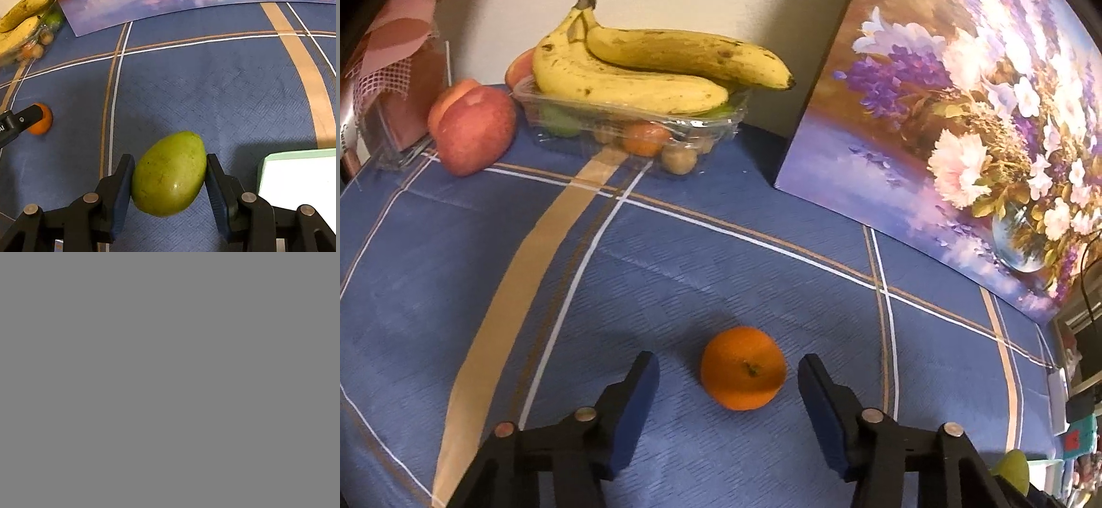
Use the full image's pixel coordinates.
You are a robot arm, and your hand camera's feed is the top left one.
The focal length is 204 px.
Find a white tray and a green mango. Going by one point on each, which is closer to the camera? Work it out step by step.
White tray: at (317, 177), depth ≈ 12.8 cm
Green mango: at (169, 172), depth ≈ 9.5 cm
Comparison: 9.5 < 12.8
Closer to the camera: green mango
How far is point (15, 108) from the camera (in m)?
0.259
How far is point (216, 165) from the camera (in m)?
0.102
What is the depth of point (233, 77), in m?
0.192
